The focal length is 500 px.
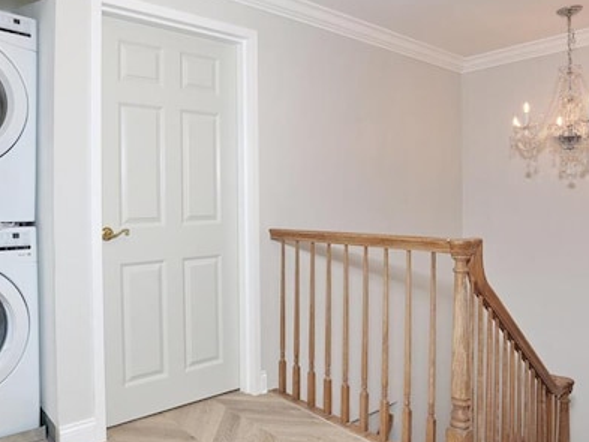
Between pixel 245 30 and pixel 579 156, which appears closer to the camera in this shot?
pixel 245 30

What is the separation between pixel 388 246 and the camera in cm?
220

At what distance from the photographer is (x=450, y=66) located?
4228mm

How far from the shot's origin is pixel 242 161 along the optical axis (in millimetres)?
2744

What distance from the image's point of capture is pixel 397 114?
12.3ft

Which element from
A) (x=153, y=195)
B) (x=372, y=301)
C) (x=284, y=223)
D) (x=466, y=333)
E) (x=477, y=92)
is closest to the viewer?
(x=466, y=333)

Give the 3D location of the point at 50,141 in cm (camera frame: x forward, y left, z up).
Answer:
(201, 103, 34)

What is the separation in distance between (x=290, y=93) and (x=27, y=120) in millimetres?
1456

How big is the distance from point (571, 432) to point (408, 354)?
2.44 metres

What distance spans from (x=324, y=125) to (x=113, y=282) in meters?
1.60

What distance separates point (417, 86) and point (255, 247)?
2.02 m

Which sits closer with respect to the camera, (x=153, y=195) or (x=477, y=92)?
(x=153, y=195)

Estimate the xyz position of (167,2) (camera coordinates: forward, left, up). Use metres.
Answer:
(2.35, 0.62, 1.06)

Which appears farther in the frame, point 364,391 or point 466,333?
point 364,391

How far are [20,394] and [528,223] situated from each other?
12.0ft

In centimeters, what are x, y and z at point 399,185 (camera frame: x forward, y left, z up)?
(378, -75, 27)

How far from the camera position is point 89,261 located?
2109 millimetres

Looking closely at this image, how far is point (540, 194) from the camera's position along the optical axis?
4.02 m

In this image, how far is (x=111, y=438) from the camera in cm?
221

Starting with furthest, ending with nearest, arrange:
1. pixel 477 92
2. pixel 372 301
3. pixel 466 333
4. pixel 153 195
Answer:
1. pixel 477 92
2. pixel 372 301
3. pixel 153 195
4. pixel 466 333

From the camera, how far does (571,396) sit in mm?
3890

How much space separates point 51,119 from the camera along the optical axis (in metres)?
2.00

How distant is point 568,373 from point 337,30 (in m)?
2.92
